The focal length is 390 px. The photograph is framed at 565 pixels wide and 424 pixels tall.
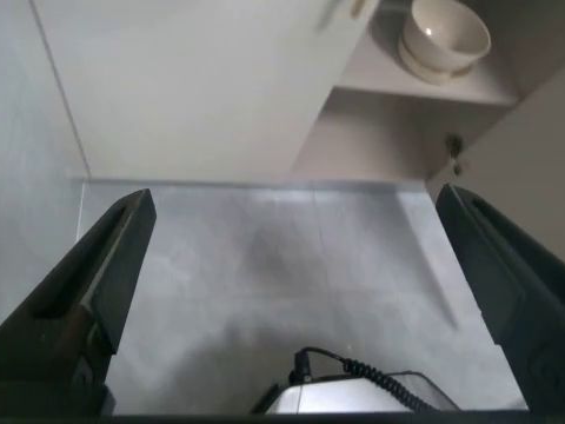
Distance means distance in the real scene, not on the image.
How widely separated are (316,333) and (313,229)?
0.25 metres

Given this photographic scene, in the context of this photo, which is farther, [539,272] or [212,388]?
[212,388]

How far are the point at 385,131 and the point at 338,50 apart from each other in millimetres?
455

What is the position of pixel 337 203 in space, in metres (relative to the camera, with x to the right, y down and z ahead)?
(0.141, -0.024, 1.002)

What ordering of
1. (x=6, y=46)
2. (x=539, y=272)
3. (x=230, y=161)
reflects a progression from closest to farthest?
(x=539, y=272), (x=6, y=46), (x=230, y=161)

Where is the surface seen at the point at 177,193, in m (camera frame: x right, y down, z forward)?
(-0.246, -0.043, 0.887)

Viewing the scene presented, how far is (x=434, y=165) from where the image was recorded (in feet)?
3.00

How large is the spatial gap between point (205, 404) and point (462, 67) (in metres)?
0.76

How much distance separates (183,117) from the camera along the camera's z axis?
0.62 metres

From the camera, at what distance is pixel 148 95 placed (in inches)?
22.22

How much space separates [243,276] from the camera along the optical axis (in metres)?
0.86

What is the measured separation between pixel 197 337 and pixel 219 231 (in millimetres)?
239

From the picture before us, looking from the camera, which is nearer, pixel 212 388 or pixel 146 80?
pixel 146 80

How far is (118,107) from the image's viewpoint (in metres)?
0.58

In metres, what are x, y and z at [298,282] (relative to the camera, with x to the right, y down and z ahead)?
(0.036, 0.161, 0.890)

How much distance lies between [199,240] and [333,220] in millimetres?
341

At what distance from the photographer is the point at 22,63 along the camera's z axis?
468mm

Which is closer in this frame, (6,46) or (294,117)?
(6,46)

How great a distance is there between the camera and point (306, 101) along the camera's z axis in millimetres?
632

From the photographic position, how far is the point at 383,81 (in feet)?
2.07

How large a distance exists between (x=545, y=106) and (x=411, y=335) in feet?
1.81

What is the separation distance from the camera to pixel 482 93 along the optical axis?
27.26 inches

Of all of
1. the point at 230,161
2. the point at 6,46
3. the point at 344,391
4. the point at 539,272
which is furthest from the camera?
the point at 230,161
